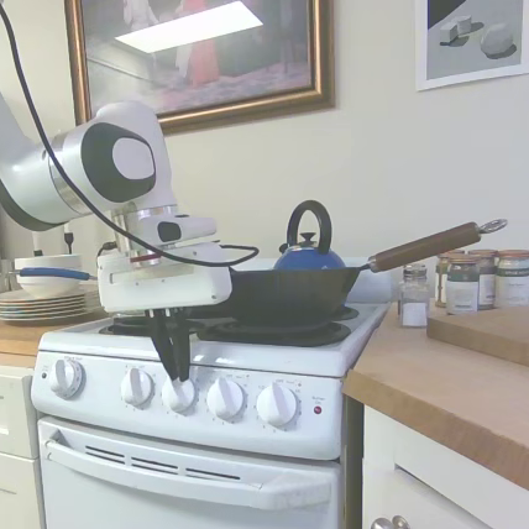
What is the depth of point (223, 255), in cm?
58.9
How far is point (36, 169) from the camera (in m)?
0.525
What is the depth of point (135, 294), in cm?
64.4
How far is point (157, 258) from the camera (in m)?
0.605
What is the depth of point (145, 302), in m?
0.636
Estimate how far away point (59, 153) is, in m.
0.507
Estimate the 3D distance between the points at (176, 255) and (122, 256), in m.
0.094
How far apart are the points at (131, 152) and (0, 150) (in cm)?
14.7
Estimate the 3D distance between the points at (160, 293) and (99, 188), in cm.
16.6
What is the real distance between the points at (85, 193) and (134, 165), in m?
0.061
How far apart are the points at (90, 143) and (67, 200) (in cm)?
6.8
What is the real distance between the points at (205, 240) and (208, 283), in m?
0.055
